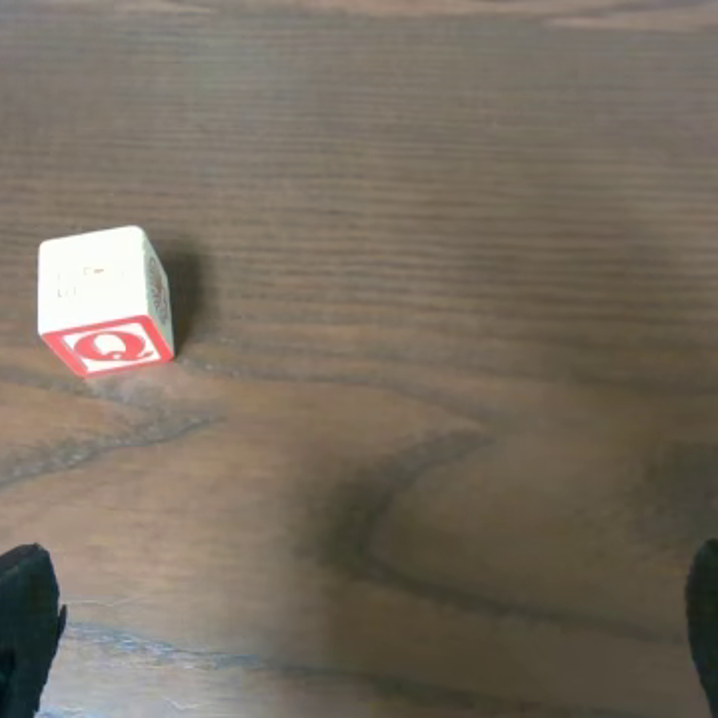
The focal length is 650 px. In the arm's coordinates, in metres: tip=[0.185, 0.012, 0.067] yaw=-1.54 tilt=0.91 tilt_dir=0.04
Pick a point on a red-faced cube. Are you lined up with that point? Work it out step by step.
Red-faced cube: pixel (104, 300)
Going straight down, the gripper lands at: (364, 635)
Gap right in the picture ≈ -0.072 m
Gap up in the picture ≈ 0.080 m
Picture right, in the arm's axes = (cos(yaw), sin(yaw)) = (cos(-1.54), sin(-1.54)) = (0.031, -1.000)
Picture up, in the arm's axes = (-sin(yaw), cos(yaw)) = (1.000, 0.031)
Move = gap right * picture right + gap up * picture up = -0.072 * (0.031, -1.000) + 0.080 * (1.000, 0.031) = (0.078, 0.074) m
Target = tip + move = (0.185, 0.012) + (0.078, 0.074) = (0.263, 0.086) m
Length of the move = sqrt(0.078^2 + 0.074^2) = 0.108 m
Lined up (within 0.02 m)? 0.108 >= 0.02, so no
